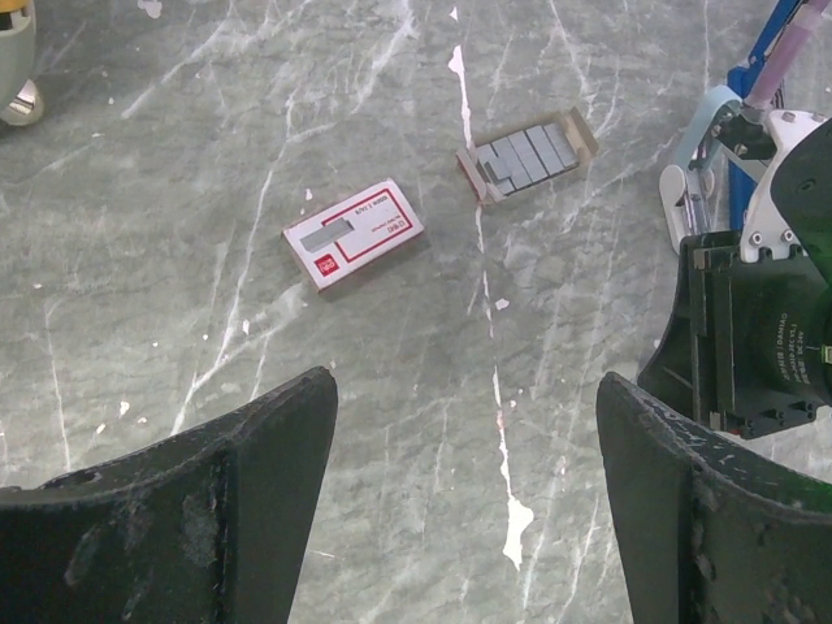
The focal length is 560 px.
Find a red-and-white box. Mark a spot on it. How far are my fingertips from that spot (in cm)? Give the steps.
Where the fingertips would meet: at (464, 381), depth ≈ 14.9 cm
Red-and-white box: at (368, 224), depth ≈ 31.1 cm
Forward = object depth − fingertip depth = 31.1 − 14.9 = 16.2 cm
Right of the fingertips ≈ -6.0 cm
Down from the fingertips ≈ -6.8 cm
Straight-line distance = √(forward² + right² + down²) = √(16.2² + (-6.0)² + (-6.8)²) = 18.6 cm
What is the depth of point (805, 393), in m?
0.242
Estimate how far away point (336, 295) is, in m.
0.313
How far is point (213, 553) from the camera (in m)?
0.084
